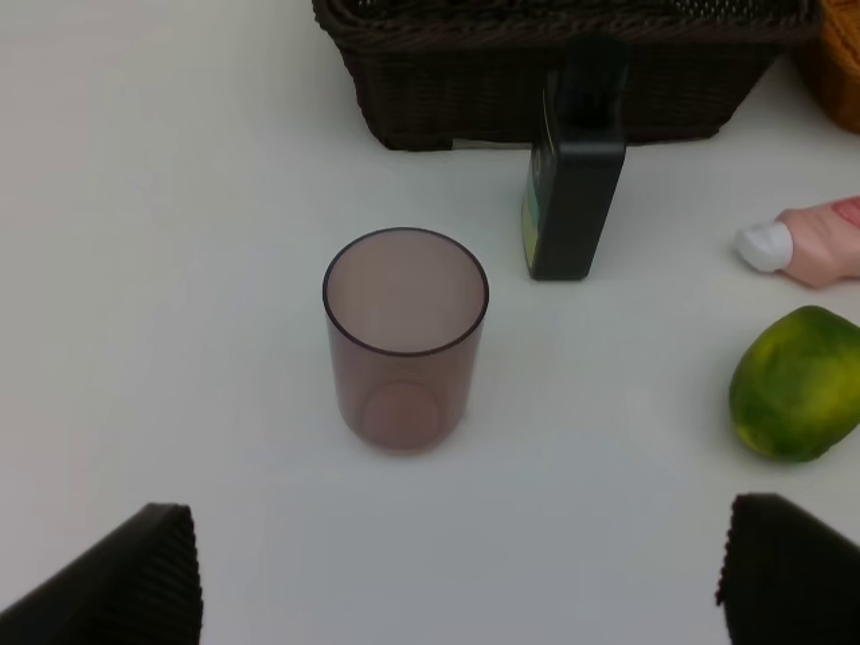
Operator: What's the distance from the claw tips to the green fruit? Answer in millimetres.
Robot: Roughly 321 mm
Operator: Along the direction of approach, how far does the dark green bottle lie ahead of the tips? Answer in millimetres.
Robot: Roughly 323 mm
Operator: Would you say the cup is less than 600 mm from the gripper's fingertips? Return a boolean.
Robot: True
